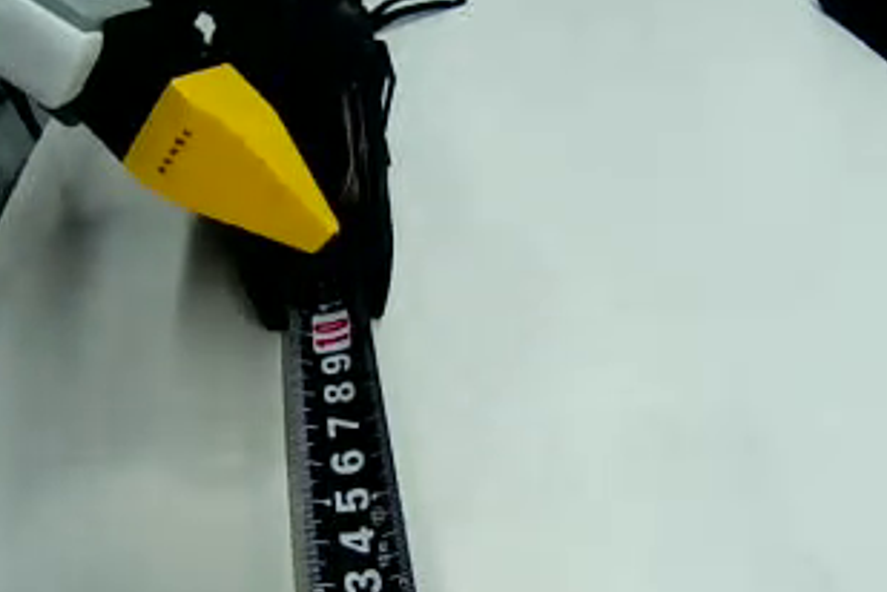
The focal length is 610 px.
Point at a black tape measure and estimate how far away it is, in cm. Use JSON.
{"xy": [357, 584], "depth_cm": 12.5}
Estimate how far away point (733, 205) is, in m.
0.199
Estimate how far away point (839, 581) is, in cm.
12.1
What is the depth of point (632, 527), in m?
0.139
